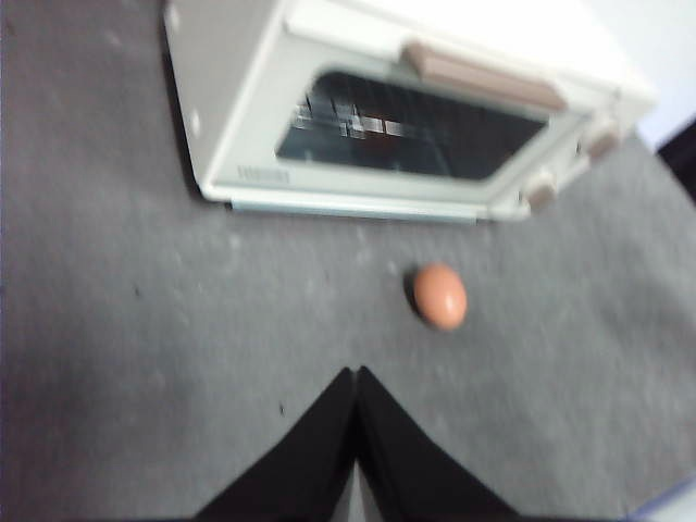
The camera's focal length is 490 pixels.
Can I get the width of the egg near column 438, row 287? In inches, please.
Roughly 1.7 inches.
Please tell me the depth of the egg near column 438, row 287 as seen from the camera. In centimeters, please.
Depth: 42.7 centimeters.
